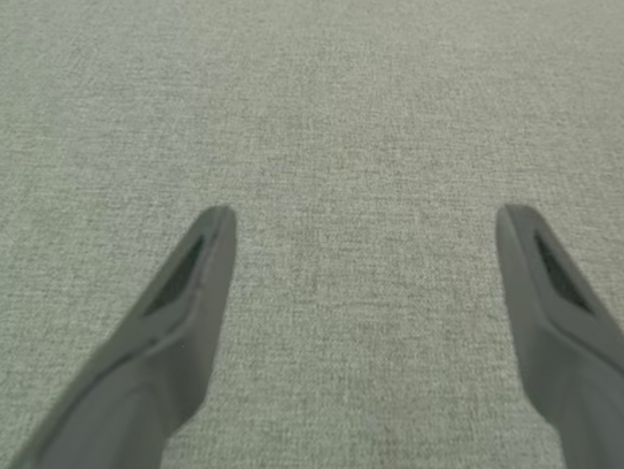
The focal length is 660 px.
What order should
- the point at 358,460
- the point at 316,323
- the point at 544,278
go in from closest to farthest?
the point at 544,278
the point at 358,460
the point at 316,323

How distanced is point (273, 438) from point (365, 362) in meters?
0.031

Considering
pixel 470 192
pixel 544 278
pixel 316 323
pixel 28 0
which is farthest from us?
pixel 28 0

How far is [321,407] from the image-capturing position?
0.170 meters

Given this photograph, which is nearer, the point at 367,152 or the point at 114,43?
the point at 367,152

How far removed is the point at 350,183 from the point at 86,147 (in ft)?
0.303

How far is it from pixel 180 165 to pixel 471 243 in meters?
0.100

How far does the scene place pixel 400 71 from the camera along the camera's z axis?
266 millimetres

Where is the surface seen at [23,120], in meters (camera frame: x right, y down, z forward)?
(-0.105, -0.042, 0.240)

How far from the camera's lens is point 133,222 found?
0.206 meters

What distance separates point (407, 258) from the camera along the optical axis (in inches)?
7.80

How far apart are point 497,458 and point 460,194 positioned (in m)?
0.087

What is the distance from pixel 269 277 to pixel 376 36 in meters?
0.147

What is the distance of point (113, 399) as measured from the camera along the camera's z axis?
74mm

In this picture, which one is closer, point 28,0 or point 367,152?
point 367,152

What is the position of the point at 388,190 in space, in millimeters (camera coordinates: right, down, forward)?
(25, -15, 217)

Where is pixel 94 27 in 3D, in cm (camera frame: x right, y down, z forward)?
(-9.8, -9.2, 28.9)

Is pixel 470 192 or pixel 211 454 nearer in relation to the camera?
pixel 211 454

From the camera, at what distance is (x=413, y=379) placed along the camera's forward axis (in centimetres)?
17.4

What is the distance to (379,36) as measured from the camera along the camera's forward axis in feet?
0.952

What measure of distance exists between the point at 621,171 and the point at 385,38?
11.9 cm

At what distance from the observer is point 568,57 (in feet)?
0.931

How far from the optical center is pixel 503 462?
162 millimetres
